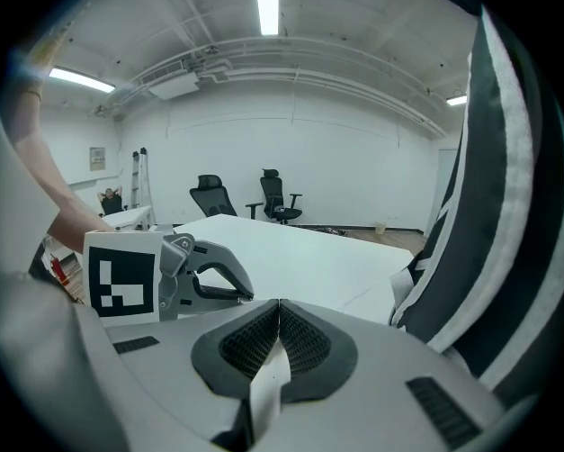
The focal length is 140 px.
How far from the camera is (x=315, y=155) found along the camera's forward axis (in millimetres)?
2402

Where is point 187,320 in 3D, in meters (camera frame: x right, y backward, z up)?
(-0.054, -0.058, -0.053)

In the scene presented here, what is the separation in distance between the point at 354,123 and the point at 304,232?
3061 mm

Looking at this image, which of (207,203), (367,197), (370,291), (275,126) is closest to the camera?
(370,291)

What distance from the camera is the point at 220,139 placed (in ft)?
7.188

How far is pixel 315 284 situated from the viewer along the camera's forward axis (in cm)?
24.2

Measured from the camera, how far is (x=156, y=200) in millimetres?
2428

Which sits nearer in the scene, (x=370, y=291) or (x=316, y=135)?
(x=370, y=291)

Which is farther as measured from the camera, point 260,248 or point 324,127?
point 324,127

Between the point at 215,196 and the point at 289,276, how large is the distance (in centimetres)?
161.4

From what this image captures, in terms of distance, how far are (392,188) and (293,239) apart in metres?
3.544

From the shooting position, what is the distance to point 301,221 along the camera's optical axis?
2.815m

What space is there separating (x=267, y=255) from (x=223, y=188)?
64.99 inches

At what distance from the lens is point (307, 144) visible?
2.329m

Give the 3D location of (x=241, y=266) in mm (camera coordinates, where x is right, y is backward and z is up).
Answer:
(-57, -180, -57)

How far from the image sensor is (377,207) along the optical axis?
279.3 cm

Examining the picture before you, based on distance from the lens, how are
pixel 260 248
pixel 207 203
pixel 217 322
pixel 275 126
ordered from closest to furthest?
1. pixel 217 322
2. pixel 260 248
3. pixel 207 203
4. pixel 275 126

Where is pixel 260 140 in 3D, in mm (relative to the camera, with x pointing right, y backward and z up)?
(-393, -2256, 1589)

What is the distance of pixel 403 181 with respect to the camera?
8.544ft

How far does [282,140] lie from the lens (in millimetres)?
2285

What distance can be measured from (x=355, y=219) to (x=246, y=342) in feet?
10.773

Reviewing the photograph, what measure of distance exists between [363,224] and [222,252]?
11.175 feet

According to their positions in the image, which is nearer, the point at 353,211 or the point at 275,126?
the point at 275,126
